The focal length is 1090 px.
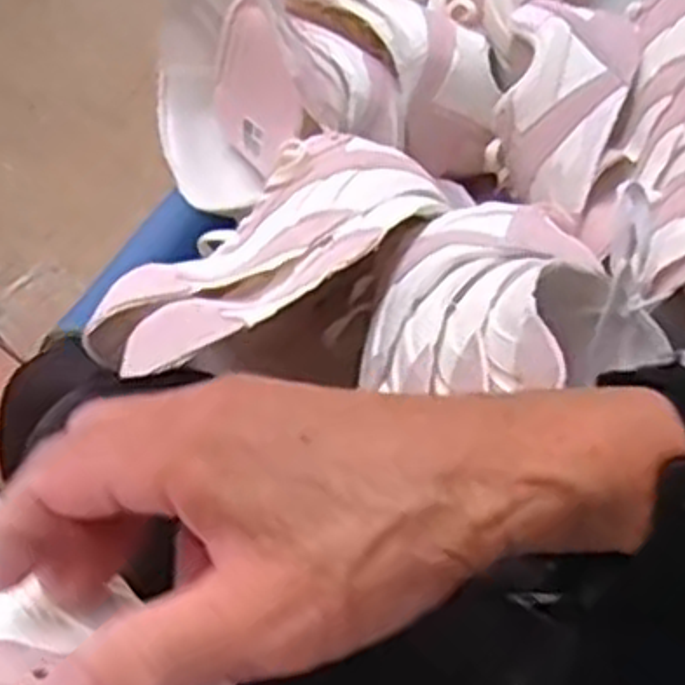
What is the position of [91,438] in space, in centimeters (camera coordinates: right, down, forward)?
(-6.2, 2.4, 27.2)

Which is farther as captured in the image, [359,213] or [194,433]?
[359,213]

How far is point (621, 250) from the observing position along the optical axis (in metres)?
0.538

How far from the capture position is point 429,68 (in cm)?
68.0

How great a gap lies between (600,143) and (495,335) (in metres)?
0.219

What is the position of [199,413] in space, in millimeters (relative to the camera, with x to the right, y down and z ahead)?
(-34, 17, 259)

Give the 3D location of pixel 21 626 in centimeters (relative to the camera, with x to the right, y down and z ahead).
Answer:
(-8.8, 7.8, 30.5)

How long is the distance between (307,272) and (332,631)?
1.013 ft

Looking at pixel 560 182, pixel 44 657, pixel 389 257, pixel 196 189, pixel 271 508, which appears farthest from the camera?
pixel 196 189

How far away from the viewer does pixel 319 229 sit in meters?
0.551

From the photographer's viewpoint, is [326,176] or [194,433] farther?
[326,176]

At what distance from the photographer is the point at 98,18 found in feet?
3.316

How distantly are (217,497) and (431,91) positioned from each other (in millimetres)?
489

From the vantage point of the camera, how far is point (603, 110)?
65.4 cm

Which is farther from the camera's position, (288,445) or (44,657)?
(44,657)

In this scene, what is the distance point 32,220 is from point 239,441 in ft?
2.304

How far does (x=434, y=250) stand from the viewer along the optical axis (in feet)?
1.808

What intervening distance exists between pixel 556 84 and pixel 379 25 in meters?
0.118

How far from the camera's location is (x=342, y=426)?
10.02 inches

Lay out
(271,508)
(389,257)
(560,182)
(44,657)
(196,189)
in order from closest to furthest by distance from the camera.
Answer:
(271,508), (44,657), (389,257), (560,182), (196,189)

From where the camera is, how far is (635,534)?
0.257 meters

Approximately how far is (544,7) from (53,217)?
44.1 centimetres

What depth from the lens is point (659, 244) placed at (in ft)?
1.890
